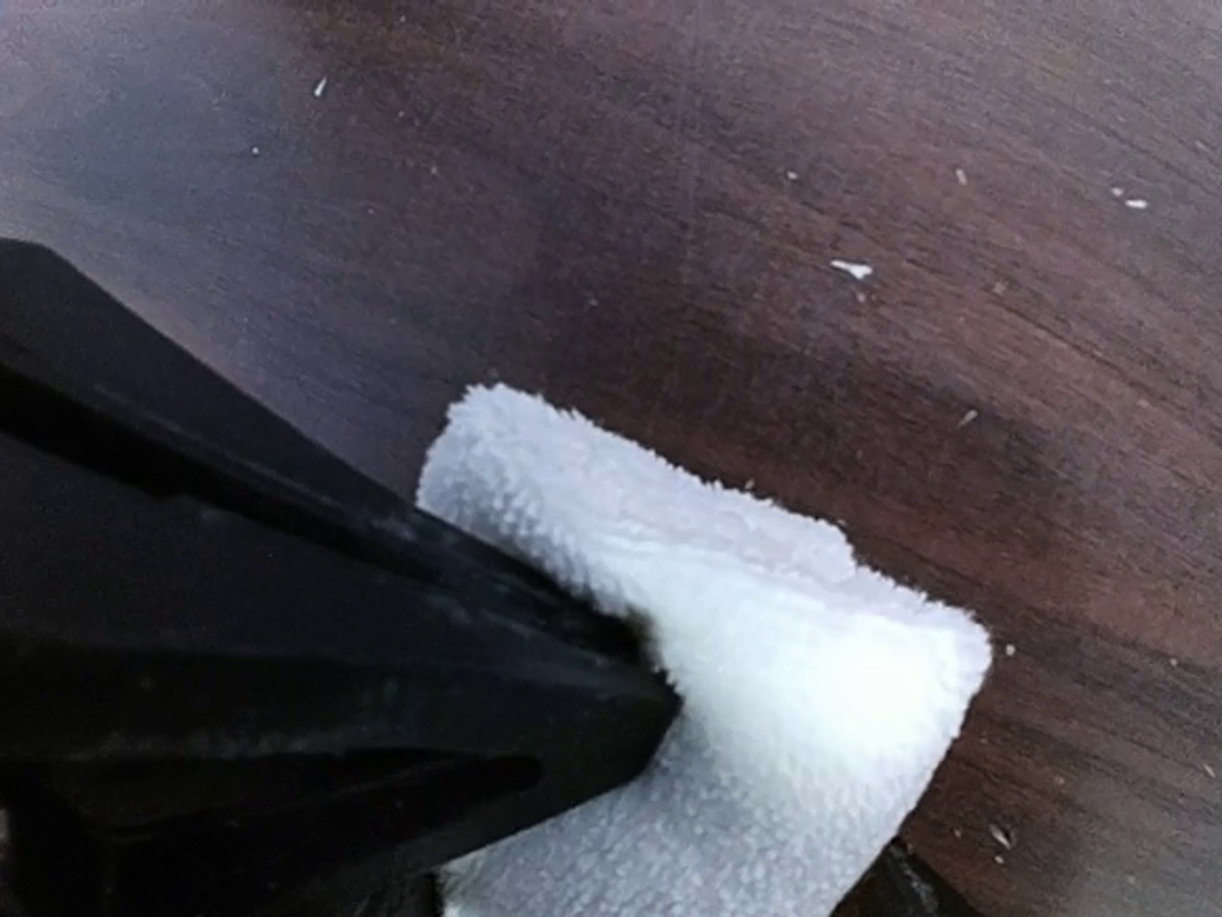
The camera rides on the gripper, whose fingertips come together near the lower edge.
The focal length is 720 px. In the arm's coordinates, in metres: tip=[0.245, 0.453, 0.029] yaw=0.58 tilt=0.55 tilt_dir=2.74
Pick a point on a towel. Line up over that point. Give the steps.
Towel: at (679, 894)
Where the gripper would land: (643, 884)
Gap right in the picture ≈ 0.011 m
Gap up in the picture ≈ 0.012 m
Picture right, in the arm's axes = (cos(yaw), sin(yaw)) = (cos(0.58), sin(0.58)) = (0.836, 0.548)
Picture up, in the arm's axes = (-sin(yaw), cos(yaw)) = (-0.548, 0.836)
Move = gap right · picture right + gap up · picture up = 0.011 · (0.836, 0.548) + 0.012 · (-0.548, 0.836) = (0.003, 0.016) m
Goal = tip + move = (0.245, 0.453) + (0.003, 0.016) = (0.248, 0.469) m
Distance to move = √(0.003² + 0.016²) = 0.016 m
Lined up before moving (within 0.02 m)? 0.016 < 0.02, so yes
